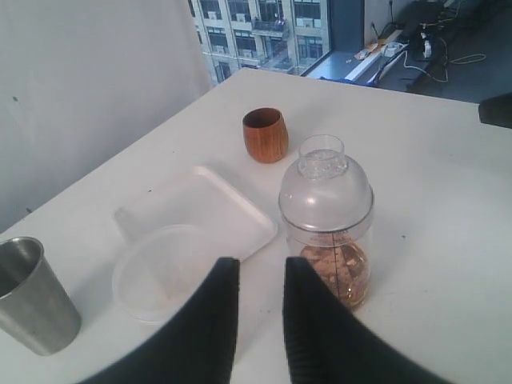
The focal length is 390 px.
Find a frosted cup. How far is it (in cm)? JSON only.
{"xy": [155, 272], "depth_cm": 53.8}
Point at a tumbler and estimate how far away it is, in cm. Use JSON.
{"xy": [29, 297], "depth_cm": 40.7}
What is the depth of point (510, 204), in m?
0.51
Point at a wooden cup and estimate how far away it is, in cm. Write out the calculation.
Location: (265, 134)
Edge pixels: (258, 108), (272, 162)
Size in the image = √((272 - 258)² + (162 - 108)²) = 56 px
Actual size ≈ 10.1 cm
Distance from the camera = focal length × actual size / size in the image = 390 × 10.1 / 56 = 70.3 cm
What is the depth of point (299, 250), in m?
0.37
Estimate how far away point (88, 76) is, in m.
0.77
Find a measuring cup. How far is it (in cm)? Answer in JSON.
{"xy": [328, 256], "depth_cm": 35.8}
